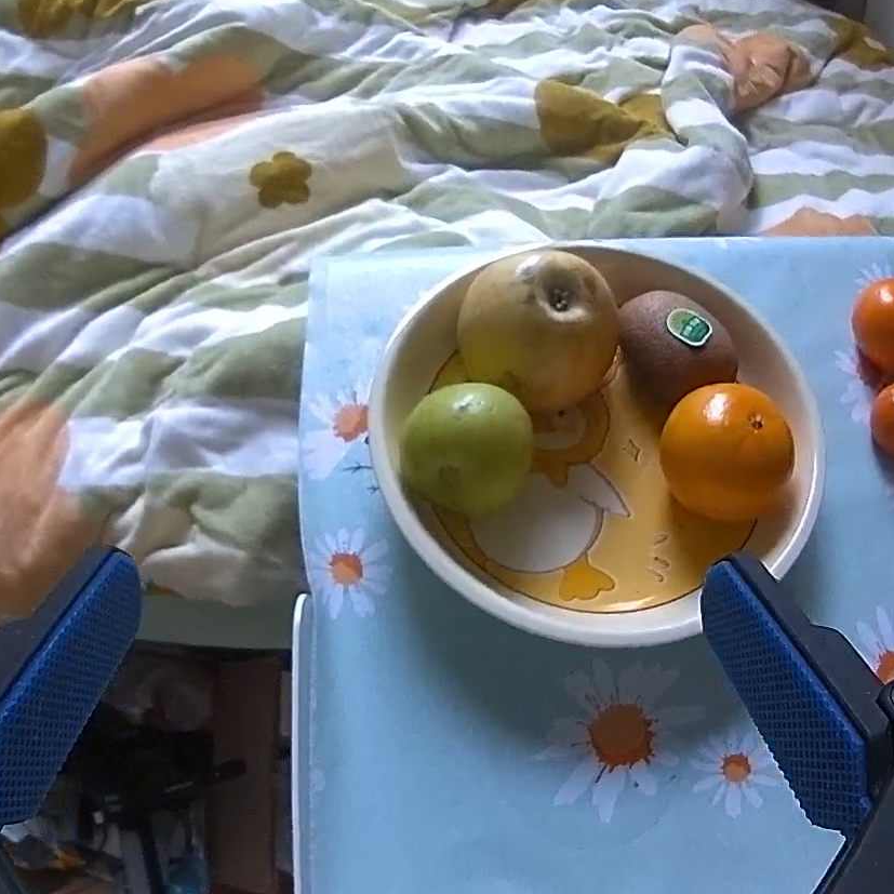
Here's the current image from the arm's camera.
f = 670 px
The side of the image the green apple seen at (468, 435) must move toward to reach the kiwi is the right.
For the green apple to get to the large orange seen at (726, 449), it must be dragged across the image to the right.
